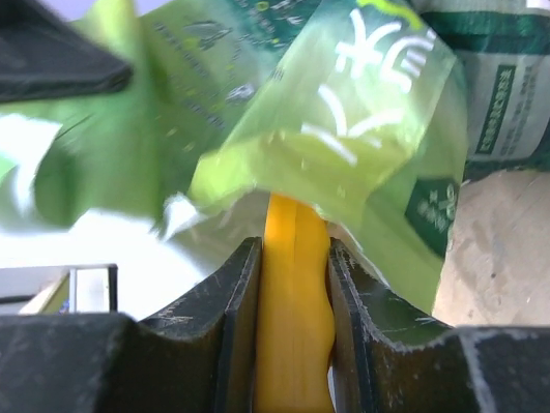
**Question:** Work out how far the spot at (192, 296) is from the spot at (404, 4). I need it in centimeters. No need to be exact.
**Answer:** approx. 12 centimeters

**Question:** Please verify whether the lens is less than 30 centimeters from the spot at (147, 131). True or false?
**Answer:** true

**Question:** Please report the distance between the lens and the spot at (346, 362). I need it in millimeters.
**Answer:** approx. 85 millimeters

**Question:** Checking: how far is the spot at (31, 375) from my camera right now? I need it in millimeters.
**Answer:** approx. 32 millimeters

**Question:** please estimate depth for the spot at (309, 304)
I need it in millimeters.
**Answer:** approx. 105 millimeters

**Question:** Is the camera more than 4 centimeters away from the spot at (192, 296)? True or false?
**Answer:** true

